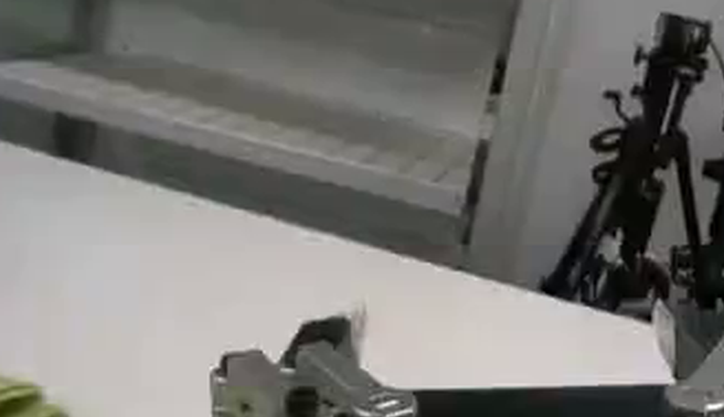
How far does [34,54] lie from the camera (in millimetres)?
1556

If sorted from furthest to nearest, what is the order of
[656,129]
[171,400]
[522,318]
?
[656,129], [522,318], [171,400]

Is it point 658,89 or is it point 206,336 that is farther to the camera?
point 658,89

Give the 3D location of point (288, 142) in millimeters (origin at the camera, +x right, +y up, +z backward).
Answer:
(-113, 108, -1220)

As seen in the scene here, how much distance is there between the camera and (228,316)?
525 mm

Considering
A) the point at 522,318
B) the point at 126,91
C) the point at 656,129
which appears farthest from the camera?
the point at 126,91

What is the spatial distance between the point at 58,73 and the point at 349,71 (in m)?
0.521

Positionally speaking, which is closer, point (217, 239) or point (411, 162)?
point (217, 239)

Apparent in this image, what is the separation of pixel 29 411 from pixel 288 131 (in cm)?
95.7

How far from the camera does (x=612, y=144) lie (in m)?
1.275

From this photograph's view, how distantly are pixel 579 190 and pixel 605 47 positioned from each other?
0.311 metres

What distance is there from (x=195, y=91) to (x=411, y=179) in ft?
1.758

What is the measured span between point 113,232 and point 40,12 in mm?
1119

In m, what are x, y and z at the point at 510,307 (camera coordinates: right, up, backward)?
(0.122, -0.081, -0.589)

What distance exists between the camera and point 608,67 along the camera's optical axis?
1467 millimetres

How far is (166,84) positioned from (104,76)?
107mm

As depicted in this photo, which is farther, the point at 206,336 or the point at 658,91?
the point at 658,91

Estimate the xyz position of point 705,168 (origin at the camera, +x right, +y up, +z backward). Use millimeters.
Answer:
(538, 61, -1074)

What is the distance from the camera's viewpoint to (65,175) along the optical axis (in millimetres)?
727

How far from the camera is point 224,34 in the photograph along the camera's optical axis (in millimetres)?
1582

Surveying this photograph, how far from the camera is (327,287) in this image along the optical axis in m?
0.582

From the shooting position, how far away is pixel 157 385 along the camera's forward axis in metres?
0.444

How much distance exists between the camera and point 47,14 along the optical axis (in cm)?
159.6
